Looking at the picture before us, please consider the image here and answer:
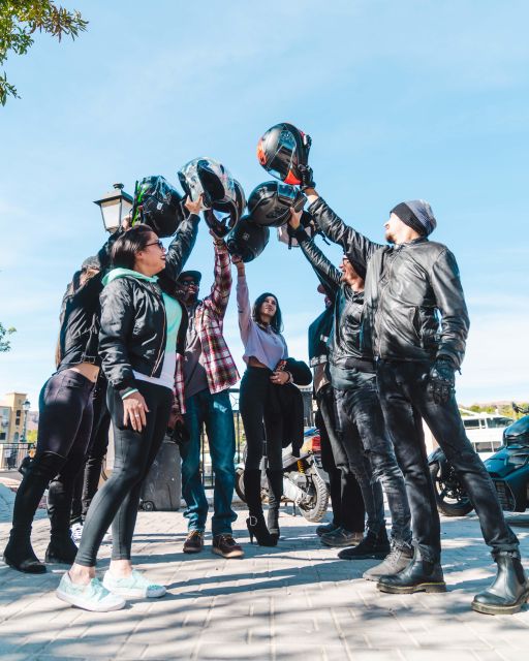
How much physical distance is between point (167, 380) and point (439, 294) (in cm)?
163

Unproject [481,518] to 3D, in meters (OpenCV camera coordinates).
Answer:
(1.16, 1.00, 2.88)

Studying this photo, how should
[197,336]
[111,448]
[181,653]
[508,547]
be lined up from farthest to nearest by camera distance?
[111,448] > [197,336] > [508,547] > [181,653]

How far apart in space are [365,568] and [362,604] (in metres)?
1.00

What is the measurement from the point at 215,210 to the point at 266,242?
2.05ft

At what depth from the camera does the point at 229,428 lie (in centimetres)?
456

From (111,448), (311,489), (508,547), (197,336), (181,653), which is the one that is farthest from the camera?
(111,448)

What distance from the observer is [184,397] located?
14.9 ft

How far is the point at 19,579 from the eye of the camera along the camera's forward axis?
3.43 metres

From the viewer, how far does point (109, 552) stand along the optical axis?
4531 mm

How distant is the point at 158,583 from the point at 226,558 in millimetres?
900

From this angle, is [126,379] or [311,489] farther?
[311,489]

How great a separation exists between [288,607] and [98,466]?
2.87 meters

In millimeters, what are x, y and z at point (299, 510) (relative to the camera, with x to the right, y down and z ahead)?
(550, 2864, 8617)

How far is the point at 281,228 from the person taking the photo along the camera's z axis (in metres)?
4.80

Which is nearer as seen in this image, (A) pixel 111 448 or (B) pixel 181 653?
(B) pixel 181 653

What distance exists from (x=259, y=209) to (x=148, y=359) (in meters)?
1.94

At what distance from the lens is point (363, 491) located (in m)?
4.33

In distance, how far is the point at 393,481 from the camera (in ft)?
11.9

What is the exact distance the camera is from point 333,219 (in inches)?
149

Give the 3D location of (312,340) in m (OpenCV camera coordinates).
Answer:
(0.48, 0.10, 5.38)

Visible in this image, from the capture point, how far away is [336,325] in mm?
4516

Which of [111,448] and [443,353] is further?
[111,448]
